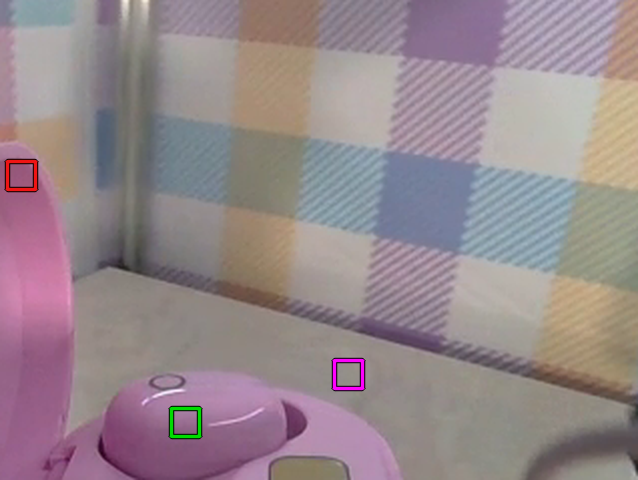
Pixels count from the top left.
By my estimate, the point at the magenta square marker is 68.0 cm from the camera.
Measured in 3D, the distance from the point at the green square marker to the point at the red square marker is 3.3 cm.
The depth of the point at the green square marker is 8.1 cm.
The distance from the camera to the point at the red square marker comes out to 8.5 cm.
